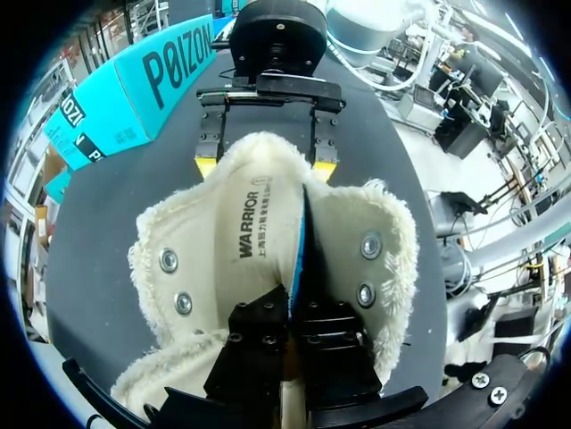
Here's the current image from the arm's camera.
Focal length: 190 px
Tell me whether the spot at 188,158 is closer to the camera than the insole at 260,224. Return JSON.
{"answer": false}
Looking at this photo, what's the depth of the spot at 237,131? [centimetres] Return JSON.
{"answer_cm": 21.8}
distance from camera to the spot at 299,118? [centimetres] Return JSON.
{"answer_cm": 24.1}
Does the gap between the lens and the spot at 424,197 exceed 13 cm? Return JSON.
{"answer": true}
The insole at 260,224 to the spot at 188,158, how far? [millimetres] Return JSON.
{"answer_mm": 148}
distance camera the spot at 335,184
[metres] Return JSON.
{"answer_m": 0.199}
